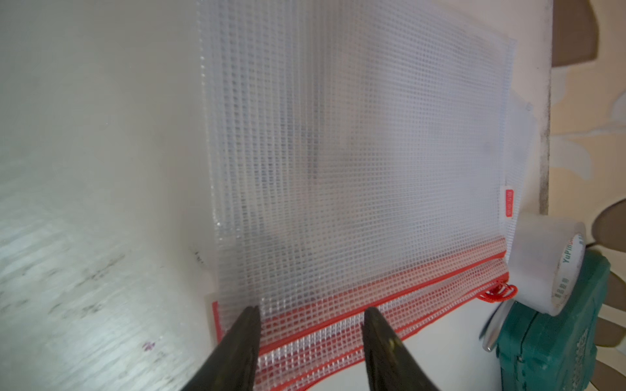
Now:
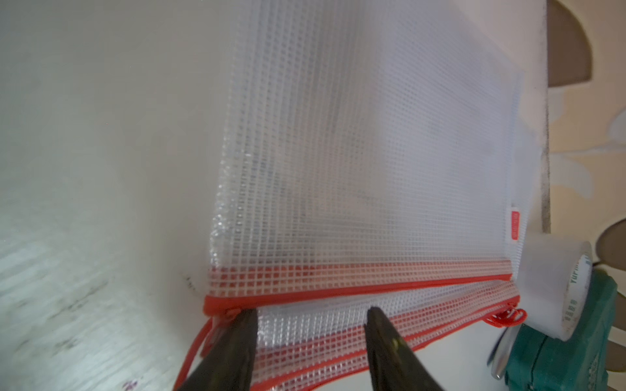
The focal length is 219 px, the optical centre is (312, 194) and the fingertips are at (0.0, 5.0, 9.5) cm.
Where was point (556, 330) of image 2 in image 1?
[546, 306]
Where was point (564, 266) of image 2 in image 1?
[557, 245]
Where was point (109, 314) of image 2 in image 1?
[128, 284]
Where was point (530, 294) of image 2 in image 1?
[522, 273]
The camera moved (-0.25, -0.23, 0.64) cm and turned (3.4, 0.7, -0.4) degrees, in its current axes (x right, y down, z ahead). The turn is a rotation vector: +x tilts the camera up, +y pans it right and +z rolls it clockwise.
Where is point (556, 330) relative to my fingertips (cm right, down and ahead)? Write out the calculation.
Same point in image 1: (546, 306)
Lens distortion: small
With the camera's turn undone = (546, 306) rotated by (-3.4, -0.7, 0.4) degrees = (547, 323)
Shift in x = 547 - 556 = -9 px, too small to triangulate
Estimated depth: about 20.8 cm
Right of the camera: about 23.4 cm
Down from the camera: about 12.2 cm
Offset = (right, down, depth) - fingertips = (23.4, 12.2, 20.8) - (0.0, 5.0, 9.5) = (23.4, 7.2, 11.3) cm
Would closing now pinch that exact spot? no
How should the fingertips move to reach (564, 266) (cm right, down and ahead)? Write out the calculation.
Same point in image 1: (557, 245)
Lens distortion: small
With the camera's turn undone = (557, 245) rotated by (-3.4, -0.7, 0.4) degrees = (554, 260)
Shift in x = 554 - 564 = -10 px
Pixels from centre = 554 - 312 = 242 px
Depth = (focal length * move right - pixels from centre * move ahead) / shift = (219 * (-0.25) - 242 * 0.64) / (-10) = (-54.75 - 154.88) / (-10) = -209.63 / (-10) = 21.0 cm
Right of the camera: about 24.4 cm
Down from the camera: about 6.5 cm
Offset = (right, down, depth) - fingertips = (24.4, 6.5, 21.0) - (0.0, 5.0, 9.5) = (24.4, 1.5, 11.5) cm
Would closing now pinch that exact spot? no
